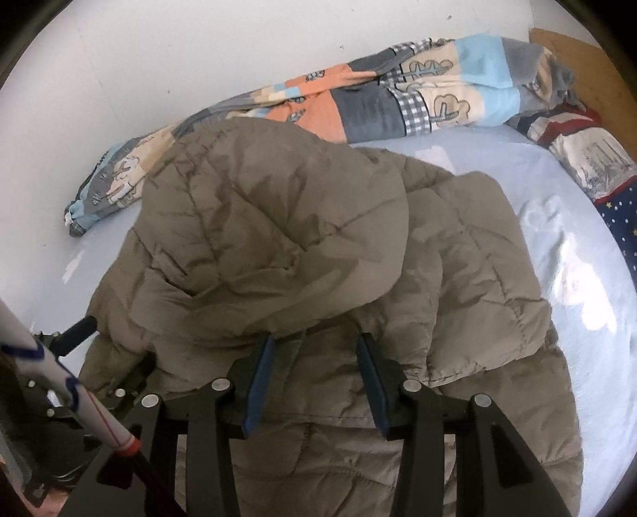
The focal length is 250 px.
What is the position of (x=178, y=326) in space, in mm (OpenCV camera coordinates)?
(-83, 32, 130)

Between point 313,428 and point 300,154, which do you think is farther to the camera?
point 300,154

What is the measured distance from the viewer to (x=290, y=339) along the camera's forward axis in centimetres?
13.3

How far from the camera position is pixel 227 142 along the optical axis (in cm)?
18.8

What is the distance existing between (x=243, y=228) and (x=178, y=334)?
7.9 cm

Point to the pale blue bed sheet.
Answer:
(557, 255)

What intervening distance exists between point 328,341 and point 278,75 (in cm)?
94.8

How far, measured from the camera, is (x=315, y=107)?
1.312ft

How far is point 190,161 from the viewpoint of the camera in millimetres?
178

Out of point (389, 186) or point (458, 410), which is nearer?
point (458, 410)

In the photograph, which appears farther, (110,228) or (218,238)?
(110,228)

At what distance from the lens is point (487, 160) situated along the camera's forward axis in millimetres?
309

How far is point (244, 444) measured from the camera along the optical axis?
124 mm

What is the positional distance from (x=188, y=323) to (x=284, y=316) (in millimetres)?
59

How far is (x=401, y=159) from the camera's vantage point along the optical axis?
0.247m

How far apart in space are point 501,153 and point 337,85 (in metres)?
0.371

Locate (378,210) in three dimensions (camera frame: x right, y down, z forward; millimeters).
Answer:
(39, -39, 145)

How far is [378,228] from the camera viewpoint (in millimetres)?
139
